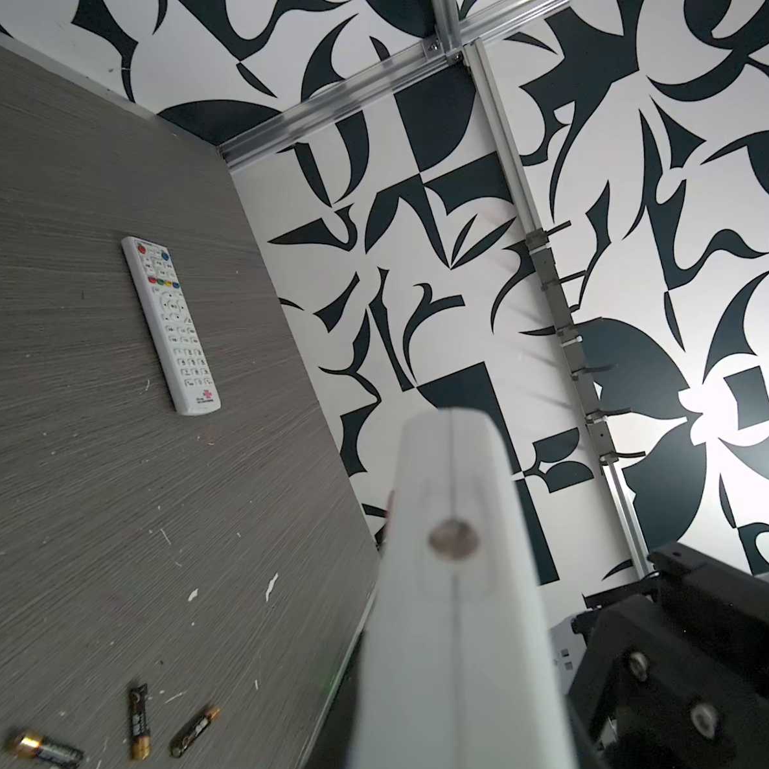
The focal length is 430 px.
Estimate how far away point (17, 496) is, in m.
0.297
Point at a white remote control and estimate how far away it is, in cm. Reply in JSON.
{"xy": [158, 287], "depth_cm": 45.5}
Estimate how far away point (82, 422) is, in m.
0.354
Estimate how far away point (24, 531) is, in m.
0.294
